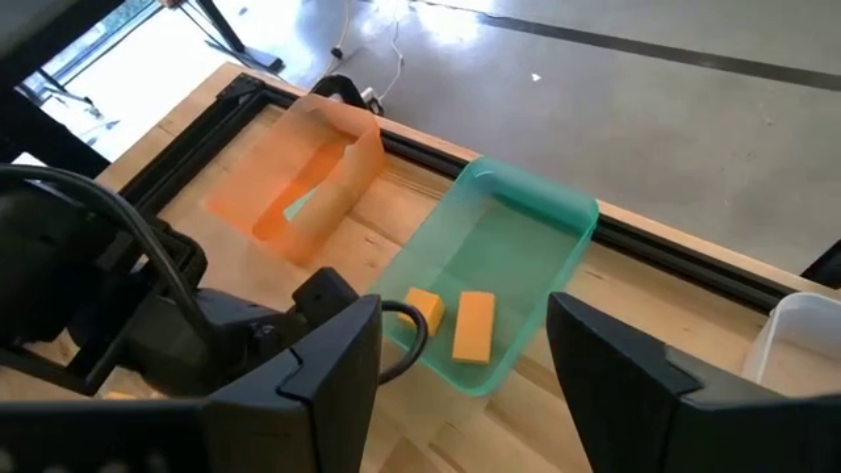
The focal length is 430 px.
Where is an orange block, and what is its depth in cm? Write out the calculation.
Pixel: (475, 322)
Edge pixels: (470, 361), (477, 292)
Apparent span = √((477 − 470)² + (361 − 292)²) = 69 px
Physical span ≈ 6.2 cm
Depth = focal length × physical span / apparent span = 430 × 6.2 / 69 = 38.6 cm
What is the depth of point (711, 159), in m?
1.465
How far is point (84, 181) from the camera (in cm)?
20.4
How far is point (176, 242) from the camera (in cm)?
22.6
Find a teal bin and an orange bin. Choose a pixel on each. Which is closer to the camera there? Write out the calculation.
Teal bin: at (501, 238), depth ≈ 42.7 cm
Orange bin: at (310, 155), depth ≈ 56.7 cm
Compare the depths: 42.7 < 56.7
Closer: teal bin
